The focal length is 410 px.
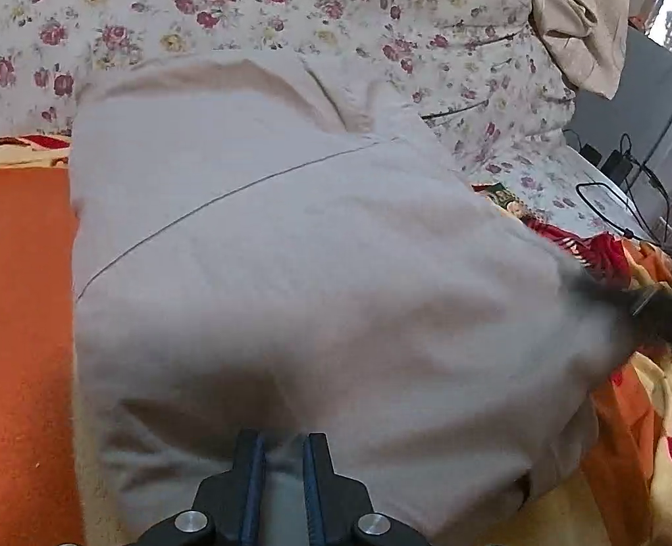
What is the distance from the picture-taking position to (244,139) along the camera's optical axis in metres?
0.165

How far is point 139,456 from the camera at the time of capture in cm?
9.3

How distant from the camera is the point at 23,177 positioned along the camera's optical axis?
228 mm

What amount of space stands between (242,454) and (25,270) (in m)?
0.149

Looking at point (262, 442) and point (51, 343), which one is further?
point (51, 343)

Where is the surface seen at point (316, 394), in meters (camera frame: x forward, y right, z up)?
(0.105, -0.005, -0.032)

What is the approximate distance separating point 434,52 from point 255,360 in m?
0.558

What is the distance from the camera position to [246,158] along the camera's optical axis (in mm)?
155

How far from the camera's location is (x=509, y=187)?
531 millimetres

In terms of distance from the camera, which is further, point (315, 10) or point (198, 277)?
point (315, 10)

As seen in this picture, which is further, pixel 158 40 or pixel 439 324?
pixel 158 40

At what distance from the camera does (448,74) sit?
0.519 metres

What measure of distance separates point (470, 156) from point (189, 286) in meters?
0.529

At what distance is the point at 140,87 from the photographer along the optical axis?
182 millimetres

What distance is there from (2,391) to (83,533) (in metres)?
0.061

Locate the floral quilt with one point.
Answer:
[154,0]

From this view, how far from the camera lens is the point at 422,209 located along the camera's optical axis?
0.163 meters

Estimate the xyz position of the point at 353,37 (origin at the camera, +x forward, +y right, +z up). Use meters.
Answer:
(0.440, 0.030, 0.292)
